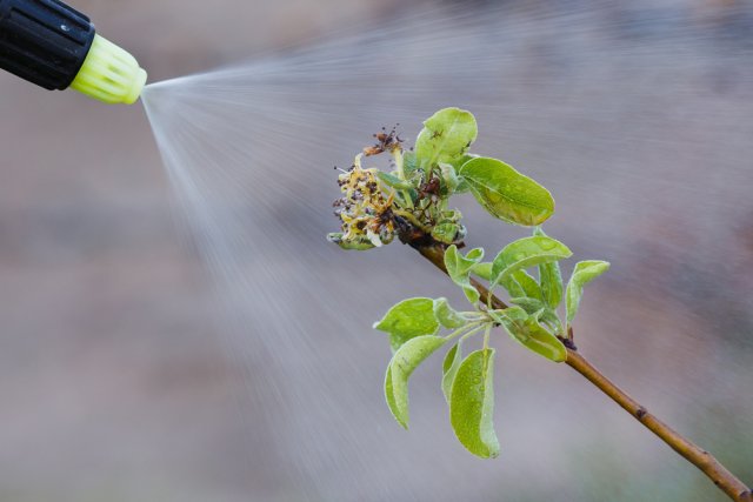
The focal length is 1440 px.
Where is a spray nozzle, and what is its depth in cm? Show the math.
Location: (110, 74)
Opposite edges: (85, 60), (140, 92)
Size in pixels = sqrt((140 - 85)^2 + (92 - 60)^2) = 64 px
Actual size: about 2.5 cm
Depth = focal length * actual size / size in pixels = 1440 * 2.5 / 64 = 56.2 cm
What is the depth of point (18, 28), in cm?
53.8
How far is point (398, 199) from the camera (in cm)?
41.0
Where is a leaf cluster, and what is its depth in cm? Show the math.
Location: (446, 231)
Opposite edges: (425, 122), (498, 452)
Size in pixels = sqrt((498 - 425)^2 + (452 - 122)^2) = 338 px
Actual size: about 9.4 cm
Depth = focal length * actual size / size in pixels = 1440 * 9.4 / 338 = 40.0 cm
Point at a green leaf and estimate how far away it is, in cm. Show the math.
Location: (474, 405)
Opposite edges: (474, 352), (475, 454)
Size in pixels = sqrt((475 - 474)^2 + (454 - 352)^2) = 102 px
Actual size: about 2.8 cm
Depth = focal length * actual size / size in pixels = 1440 * 2.8 / 102 = 39.5 cm
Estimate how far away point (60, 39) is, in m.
0.543
